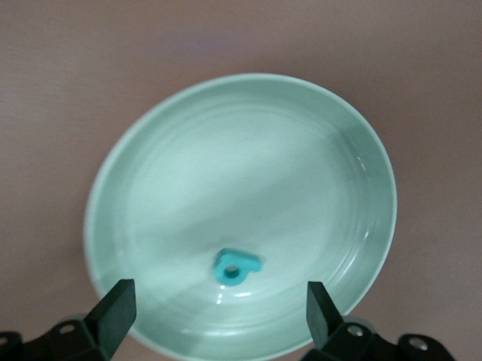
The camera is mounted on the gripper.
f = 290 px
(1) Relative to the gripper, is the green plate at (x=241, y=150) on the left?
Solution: no
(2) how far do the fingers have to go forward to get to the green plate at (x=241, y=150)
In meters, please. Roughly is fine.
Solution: 0.03 m
